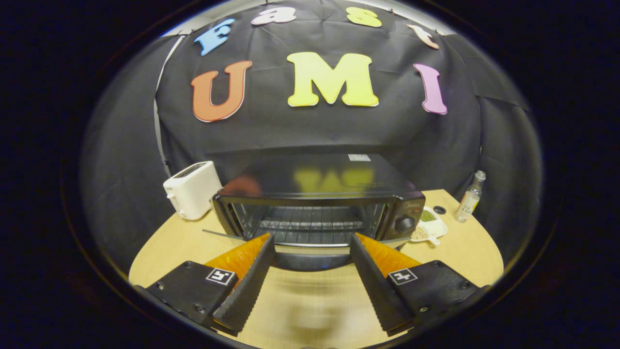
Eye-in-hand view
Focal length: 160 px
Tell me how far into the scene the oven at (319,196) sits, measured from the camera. approx. 204 mm
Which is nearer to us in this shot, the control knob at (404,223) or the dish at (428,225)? the control knob
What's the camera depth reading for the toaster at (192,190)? approx. 374 mm
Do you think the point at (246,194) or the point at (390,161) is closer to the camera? the point at (246,194)
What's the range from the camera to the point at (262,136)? approx. 584 mm
